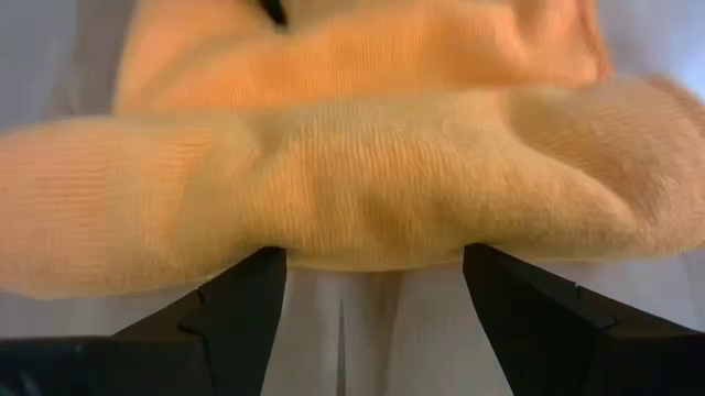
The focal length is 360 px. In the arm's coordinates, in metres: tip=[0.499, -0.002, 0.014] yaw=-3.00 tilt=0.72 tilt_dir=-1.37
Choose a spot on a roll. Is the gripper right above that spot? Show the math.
Roll: pixel (364, 242)
Going straight down, the gripper lands at: (386, 260)
Error right in the picture ≈ -0.007 m
Error up in the picture ≈ 0.004 m
Picture right, in the arm's axes = (cos(yaw), sin(yaw)) = (cos(-3.00), sin(-3.00)) = (-0.990, -0.141)
Picture up, in the arm's axes = (-sin(yaw), cos(yaw)) = (0.141, -0.990)
Move = error right × picture right + error up × picture up = -0.007 × (-0.990, -0.141) + 0.004 × (0.141, -0.990) = (0.007, -0.003) m
Goal = tip + move = (0.499, -0.002) + (0.007, -0.003) = (0.506, -0.005) m
Length of the move = √(0.007² + (-0.003)²) = 0.008 m
Lined up (within 0.02 m)? 0.008 < 0.02, so yes
